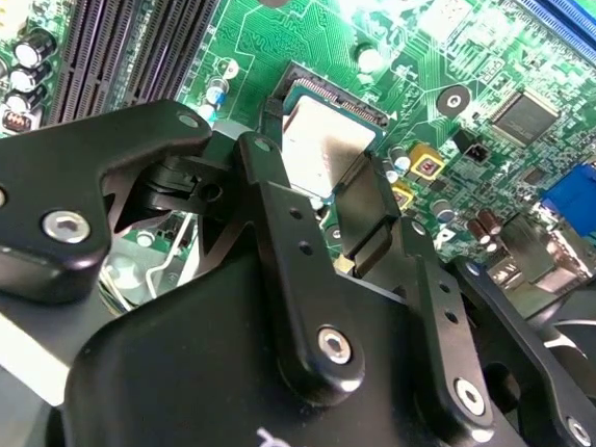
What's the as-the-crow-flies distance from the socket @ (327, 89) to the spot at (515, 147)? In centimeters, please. 8.1 centimeters.
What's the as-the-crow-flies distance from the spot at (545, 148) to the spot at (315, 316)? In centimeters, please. 14.5 centimeters.
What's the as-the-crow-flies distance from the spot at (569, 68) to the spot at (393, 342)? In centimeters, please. 12.4 centimeters.
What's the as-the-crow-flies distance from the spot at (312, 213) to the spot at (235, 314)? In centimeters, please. 3.4 centimeters.
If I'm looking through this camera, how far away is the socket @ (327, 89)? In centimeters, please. 14.3 centimeters.
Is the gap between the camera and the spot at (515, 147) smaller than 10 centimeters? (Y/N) N.
